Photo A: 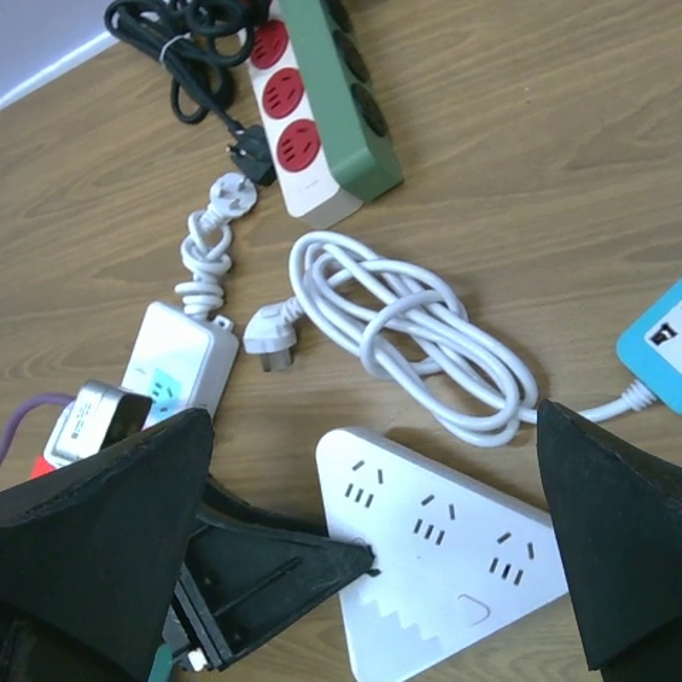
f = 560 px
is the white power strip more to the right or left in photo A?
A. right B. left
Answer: A
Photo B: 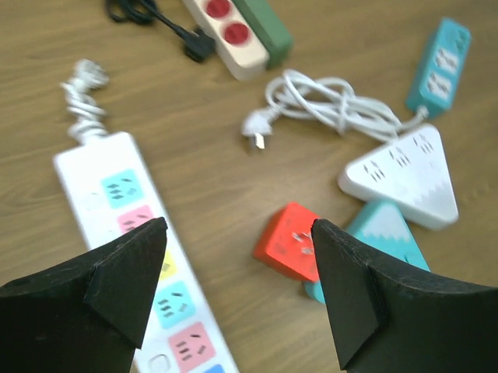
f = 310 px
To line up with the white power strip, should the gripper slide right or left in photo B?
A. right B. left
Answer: A
